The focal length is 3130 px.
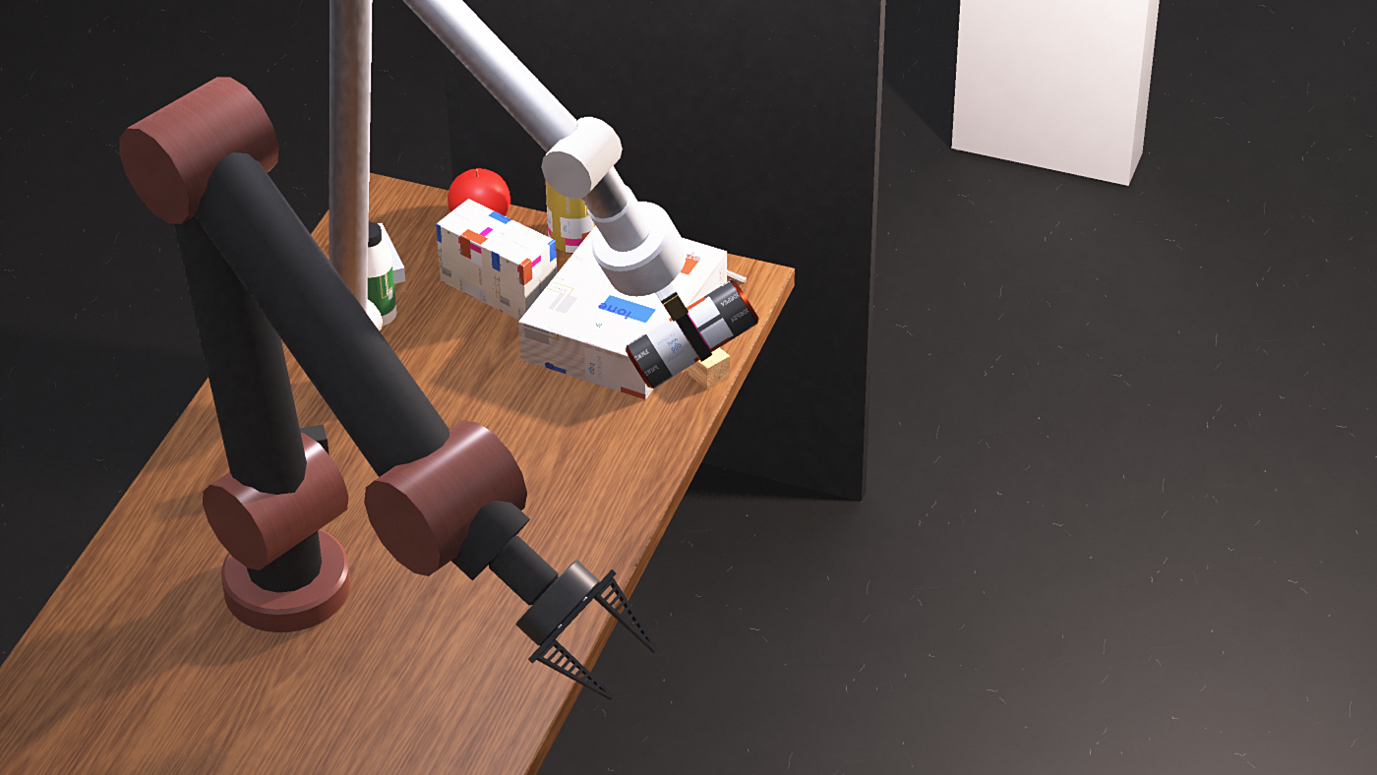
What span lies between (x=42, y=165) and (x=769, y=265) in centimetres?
164.8

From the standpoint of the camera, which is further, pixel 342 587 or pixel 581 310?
pixel 581 310

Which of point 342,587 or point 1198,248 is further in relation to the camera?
point 1198,248

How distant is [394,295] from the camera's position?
3.62 m

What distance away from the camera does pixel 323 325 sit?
288.0 cm

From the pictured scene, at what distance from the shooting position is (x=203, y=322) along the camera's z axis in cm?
305.0

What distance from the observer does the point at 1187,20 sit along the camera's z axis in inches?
203.56

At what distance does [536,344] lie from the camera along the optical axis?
355.3 centimetres

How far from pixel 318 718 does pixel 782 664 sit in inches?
41.42

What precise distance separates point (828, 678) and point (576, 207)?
0.79m

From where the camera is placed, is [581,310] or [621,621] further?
[581,310]

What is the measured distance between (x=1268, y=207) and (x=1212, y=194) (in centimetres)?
8.8

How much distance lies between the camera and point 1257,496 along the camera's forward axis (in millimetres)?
4330

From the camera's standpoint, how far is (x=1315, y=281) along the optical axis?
4.67 metres

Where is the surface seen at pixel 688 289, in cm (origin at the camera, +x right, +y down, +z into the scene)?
(0.1, -11.2, 358.1)

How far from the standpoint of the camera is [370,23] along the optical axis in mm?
3170

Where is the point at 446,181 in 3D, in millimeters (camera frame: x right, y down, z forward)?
(-377, -320, 4868)

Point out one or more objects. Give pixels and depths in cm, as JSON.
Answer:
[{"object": "box", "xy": [494, 258], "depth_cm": 359.5}]
